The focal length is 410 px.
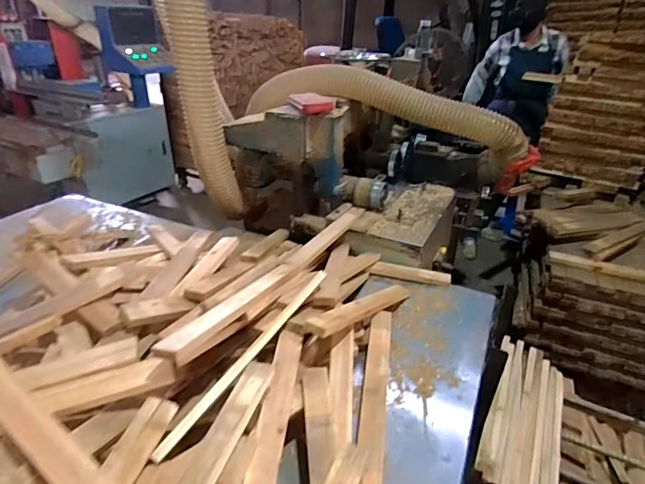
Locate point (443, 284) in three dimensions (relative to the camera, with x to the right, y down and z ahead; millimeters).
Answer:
(394, 139, 1336)

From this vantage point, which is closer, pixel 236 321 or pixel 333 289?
pixel 236 321

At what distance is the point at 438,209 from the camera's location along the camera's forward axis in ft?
5.470

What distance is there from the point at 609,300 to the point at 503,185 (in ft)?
2.050

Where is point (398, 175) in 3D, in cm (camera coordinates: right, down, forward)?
(38.4, -33.2, 207.4)

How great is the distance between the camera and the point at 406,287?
132.4cm

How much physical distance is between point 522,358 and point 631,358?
79.3 cm

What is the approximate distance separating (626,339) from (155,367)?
1.851 meters

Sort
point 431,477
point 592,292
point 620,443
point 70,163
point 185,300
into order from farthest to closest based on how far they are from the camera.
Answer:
point 70,163 → point 592,292 → point 620,443 → point 185,300 → point 431,477

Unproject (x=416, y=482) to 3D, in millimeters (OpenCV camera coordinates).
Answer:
(170, 432, 743)

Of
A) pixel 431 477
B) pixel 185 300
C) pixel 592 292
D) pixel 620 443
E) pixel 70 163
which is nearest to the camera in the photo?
pixel 431 477

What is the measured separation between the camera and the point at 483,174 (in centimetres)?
179.9

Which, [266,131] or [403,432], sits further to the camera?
[266,131]

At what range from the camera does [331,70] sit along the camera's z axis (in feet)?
6.067

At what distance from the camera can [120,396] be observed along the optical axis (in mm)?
686

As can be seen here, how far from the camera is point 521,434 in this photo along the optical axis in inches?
41.15

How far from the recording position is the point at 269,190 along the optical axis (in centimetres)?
199.2

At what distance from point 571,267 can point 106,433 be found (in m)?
1.731

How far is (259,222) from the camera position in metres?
2.105

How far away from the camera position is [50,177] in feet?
7.575

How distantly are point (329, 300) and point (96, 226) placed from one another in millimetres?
1128

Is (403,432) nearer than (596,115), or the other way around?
(403,432)

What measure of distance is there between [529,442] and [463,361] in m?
0.256
